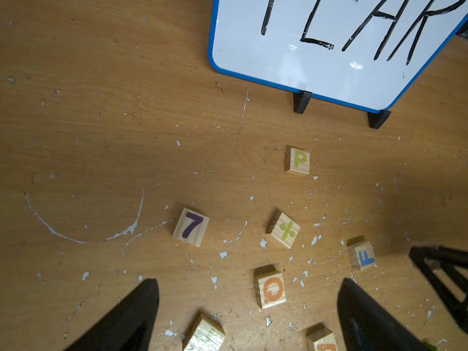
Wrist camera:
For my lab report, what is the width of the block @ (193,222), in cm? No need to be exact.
3cm.
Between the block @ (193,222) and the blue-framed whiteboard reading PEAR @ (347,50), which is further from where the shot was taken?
The blue-framed whiteboard reading PEAR.
